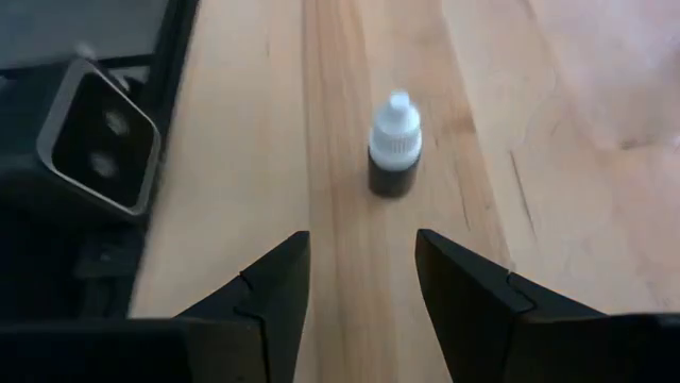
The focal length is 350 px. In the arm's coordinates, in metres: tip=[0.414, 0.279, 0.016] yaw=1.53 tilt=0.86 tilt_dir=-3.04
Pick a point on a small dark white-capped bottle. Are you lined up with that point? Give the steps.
Small dark white-capped bottle: at (395, 157)
Going straight down, the gripper lands at: (375, 267)
Gap right in the picture ~ 0.010 m
Gap up in the picture ~ 0.027 m
Picture right, in the arm's axes = (cos(yaw), sin(yaw)) = (cos(1.53), sin(1.53)) = (0.041, 0.999)
Picture up, in the arm's axes = (-sin(yaw), cos(yaw)) = (-0.999, 0.041)
Move = gap right * picture right + gap up * picture up = 0.010 * (0.041, 0.999) + 0.027 * (-0.999, 0.041) = (-0.027, 0.011) m
Goal = tip + move = (0.414, 0.279) + (-0.027, 0.011) = (0.387, 0.290) m
Length of the move = sqrt((-0.027)**2 + 0.011**2) = 0.029 m
Lined up (within 0.02 m)? 0.029 >= 0.02, so no
